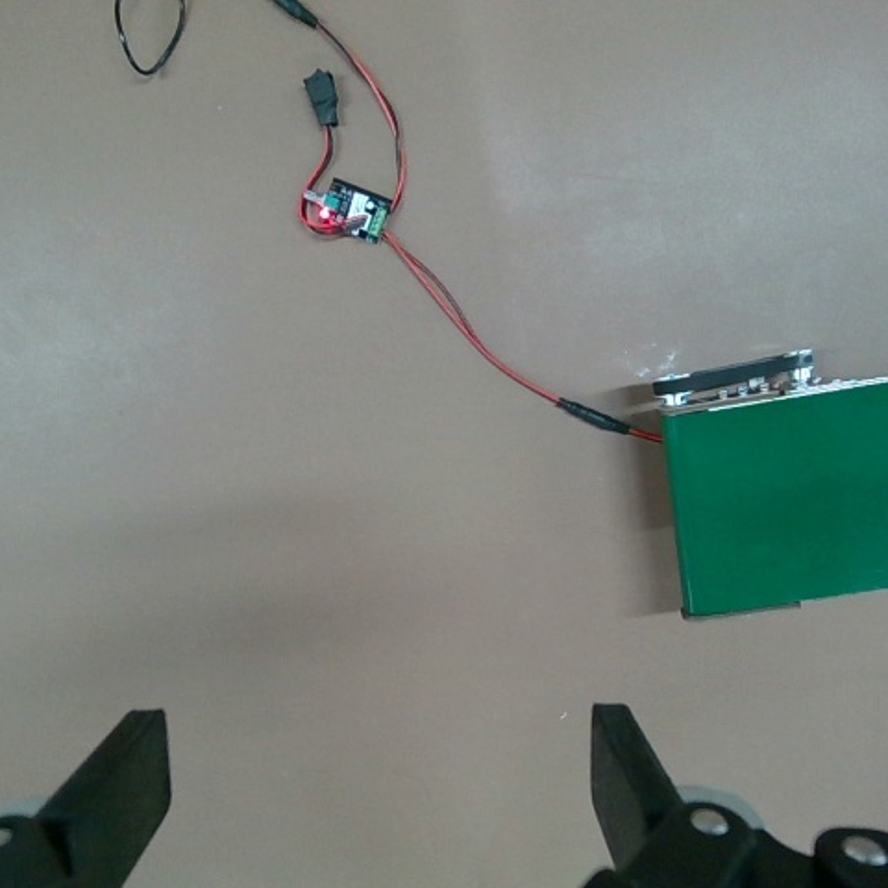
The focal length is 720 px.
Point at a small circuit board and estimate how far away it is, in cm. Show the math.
Pixel: (359, 208)
Edge pixels: (324, 198), (385, 223)
Size in pixels = sqrt((385 - 324)^2 + (223 - 198)^2) = 66 px
Real size: about 5.1 cm
Depth = focal length * real size / size in pixels = 720 * 5.1 / 66 = 55.6 cm
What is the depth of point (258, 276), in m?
0.566
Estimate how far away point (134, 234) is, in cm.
56.6
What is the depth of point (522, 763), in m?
0.618
